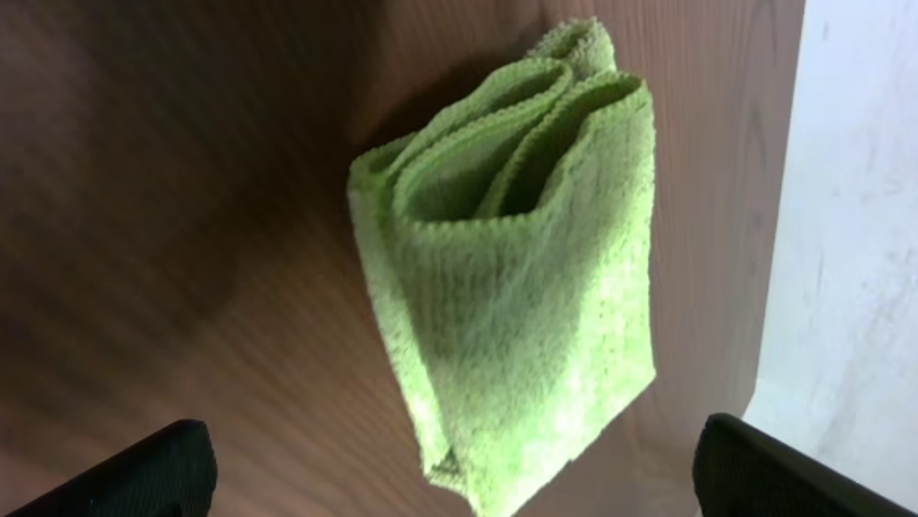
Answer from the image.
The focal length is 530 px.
### What's the sideways correction so the jaws line up with the light-green microfibre cloth located at 502,199 (metres)?
0.015 m right

### With 0.07 m more along my pointing direction, would I still be short of the light-green microfibre cloth located at 502,199?
nope

